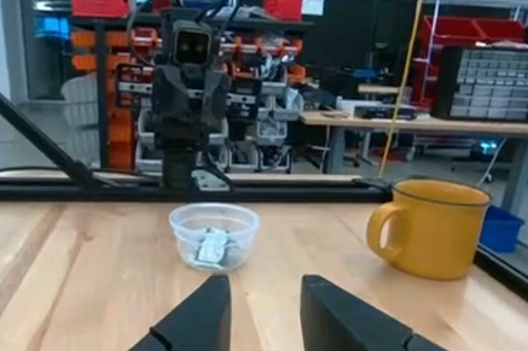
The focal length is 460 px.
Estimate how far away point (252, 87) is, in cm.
221.3
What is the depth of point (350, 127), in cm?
230.0
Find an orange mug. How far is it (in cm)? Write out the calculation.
Pixel: (433, 216)
Edges: (374, 210), (477, 240)
Apparent size = sqrt((477 - 374)^2 + (240 - 210)^2) = 107 px
Actual size ≈ 11.7 cm
Distance from the camera = focal length * actual size / apparent size = 460 * 11.7 / 107 = 50.3 cm
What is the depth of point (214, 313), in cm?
8.3
